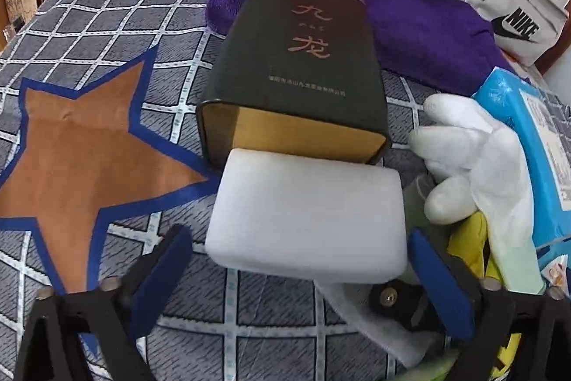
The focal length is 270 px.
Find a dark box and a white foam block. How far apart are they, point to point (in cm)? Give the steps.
Dark box: pixel (295, 83), depth ≈ 10.2 cm
White foam block: pixel (286, 215), depth ≈ 10.3 cm
Offset in the image plane ≈ 5.1 cm
Depth offset = 10.3 − 10.2 = 0.1 cm
Straight-line distance = √(offset in the image plane² + depth offset²) = √(5.1² + 0.1²) = 5.1 cm
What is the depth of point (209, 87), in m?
0.095
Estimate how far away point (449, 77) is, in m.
0.212
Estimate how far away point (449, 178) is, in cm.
13.4
